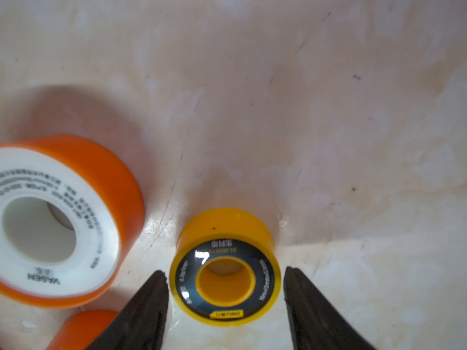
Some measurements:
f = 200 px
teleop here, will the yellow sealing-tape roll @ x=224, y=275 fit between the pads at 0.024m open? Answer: nope
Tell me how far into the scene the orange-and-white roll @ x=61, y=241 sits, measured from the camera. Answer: around 0.097m
